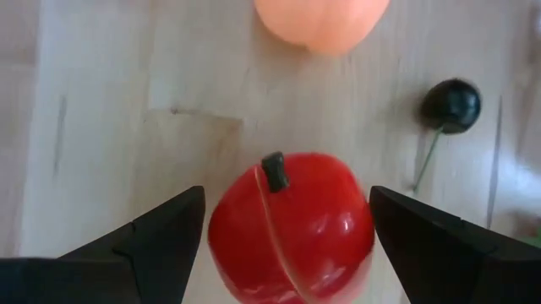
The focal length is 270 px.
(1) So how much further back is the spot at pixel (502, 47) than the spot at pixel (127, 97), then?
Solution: 2.2 centimetres.
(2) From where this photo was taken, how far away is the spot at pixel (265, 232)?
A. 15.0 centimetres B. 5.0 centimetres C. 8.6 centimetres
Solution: C.
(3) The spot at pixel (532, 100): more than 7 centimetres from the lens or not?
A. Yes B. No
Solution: A.
